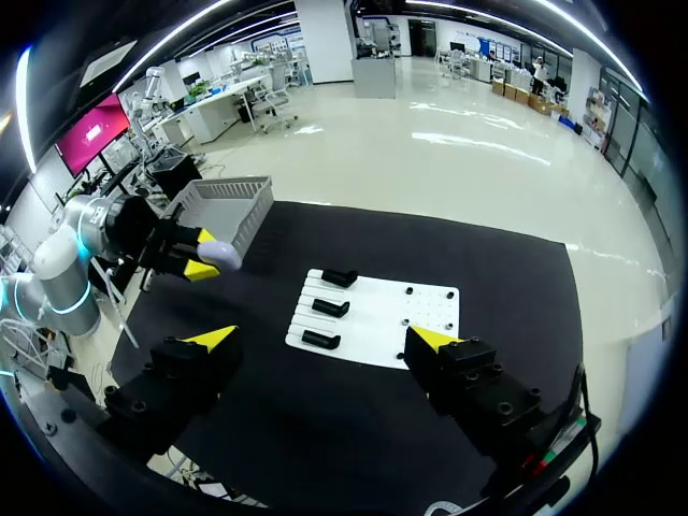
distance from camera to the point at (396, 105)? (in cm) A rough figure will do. Maybe 286 centimetres.
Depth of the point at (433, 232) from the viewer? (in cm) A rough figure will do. 47 centimetres.
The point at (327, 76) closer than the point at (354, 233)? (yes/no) No
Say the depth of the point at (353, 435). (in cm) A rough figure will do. Estimated at 27 centimetres.
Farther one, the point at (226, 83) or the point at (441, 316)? The point at (226, 83) lies farther out.
